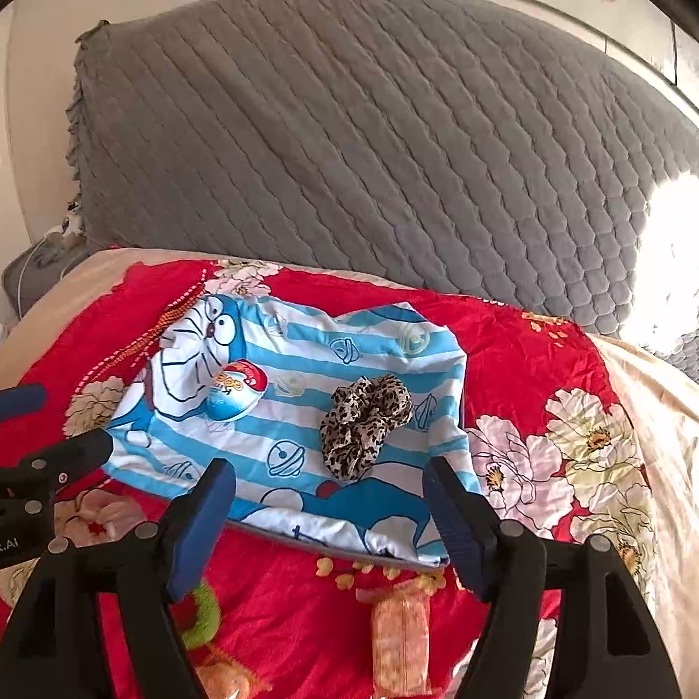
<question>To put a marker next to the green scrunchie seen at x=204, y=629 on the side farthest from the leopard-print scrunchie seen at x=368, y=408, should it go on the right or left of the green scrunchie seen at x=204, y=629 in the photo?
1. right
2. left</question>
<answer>2</answer>
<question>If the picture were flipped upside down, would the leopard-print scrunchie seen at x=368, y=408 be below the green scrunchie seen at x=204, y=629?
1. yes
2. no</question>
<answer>1</answer>
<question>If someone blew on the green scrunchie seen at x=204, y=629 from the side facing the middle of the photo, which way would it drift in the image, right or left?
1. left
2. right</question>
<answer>1</answer>
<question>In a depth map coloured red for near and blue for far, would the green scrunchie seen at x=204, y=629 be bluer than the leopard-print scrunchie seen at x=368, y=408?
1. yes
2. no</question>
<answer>2</answer>
